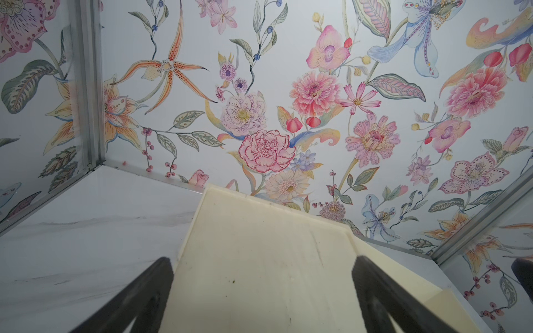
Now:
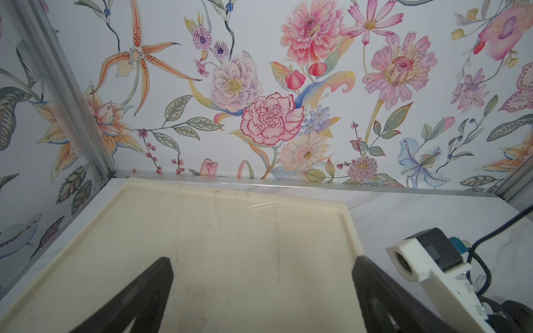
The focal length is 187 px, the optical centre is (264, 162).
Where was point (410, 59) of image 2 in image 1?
[381, 134]
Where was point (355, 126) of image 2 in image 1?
[333, 174]
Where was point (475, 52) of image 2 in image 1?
[425, 142]
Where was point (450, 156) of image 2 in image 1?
[402, 218]
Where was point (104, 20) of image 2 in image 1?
[149, 32]
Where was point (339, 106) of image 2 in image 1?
[324, 155]
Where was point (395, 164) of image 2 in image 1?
[359, 214]
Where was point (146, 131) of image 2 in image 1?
[151, 131]
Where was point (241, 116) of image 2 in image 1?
[242, 141]
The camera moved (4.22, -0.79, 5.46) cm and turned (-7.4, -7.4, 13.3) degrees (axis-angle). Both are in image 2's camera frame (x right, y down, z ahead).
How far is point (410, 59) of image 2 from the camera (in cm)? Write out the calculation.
Same point in image 1: (381, 134)
Lens distortion: small, but non-square pixels can throw off triangulation
Estimated depth ≈ 40.3 cm
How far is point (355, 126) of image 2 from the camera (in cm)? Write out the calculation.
Same point in image 1: (333, 174)
Lens distortion: small
Corrected for the turn = (333, 174) rotated by (7.4, 7.4, -13.3) degrees = (360, 130)
Shift in x = 360 − 355 = 5 px, too small to triangulate
Estimated depth ≈ 48.4 cm
